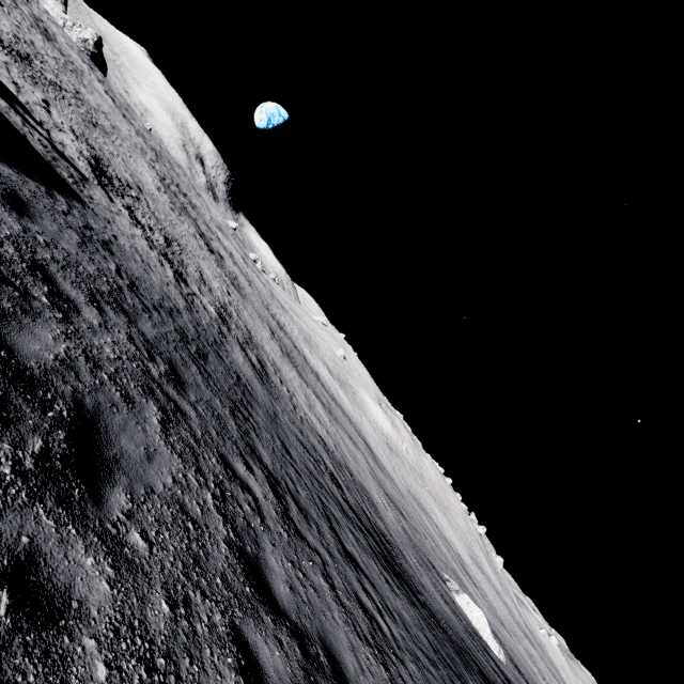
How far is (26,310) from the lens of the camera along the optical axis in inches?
156

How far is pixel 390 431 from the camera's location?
7738 centimetres

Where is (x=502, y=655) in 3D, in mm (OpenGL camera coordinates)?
(12125, -23646, -25781)

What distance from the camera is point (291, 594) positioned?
15.1 feet

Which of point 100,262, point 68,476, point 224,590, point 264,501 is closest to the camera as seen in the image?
point 68,476

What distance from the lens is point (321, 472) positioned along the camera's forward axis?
15.1 metres

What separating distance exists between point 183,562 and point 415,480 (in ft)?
240

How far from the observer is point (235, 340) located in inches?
799

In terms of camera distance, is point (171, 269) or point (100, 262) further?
point (171, 269)

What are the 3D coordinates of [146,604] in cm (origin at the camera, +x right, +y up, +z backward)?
(-144, -194, -253)

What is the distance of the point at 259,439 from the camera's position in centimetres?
945

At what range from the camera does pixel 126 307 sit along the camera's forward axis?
754cm

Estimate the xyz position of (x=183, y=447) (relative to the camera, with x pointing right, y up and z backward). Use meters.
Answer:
(-2.30, -1.53, -4.96)

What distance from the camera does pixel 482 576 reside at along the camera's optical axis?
64.6m

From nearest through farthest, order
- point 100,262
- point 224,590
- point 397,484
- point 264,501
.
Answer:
point 224,590, point 264,501, point 100,262, point 397,484

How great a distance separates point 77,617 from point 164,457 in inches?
91.6

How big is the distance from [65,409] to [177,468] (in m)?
1.56

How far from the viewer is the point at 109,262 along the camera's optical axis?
9.16 m

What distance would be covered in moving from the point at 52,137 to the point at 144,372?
628 inches

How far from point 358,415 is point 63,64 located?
6092 cm

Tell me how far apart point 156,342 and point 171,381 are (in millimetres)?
1482

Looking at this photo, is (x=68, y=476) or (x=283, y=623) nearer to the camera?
(x=68, y=476)

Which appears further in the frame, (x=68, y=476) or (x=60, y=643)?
(x=68, y=476)
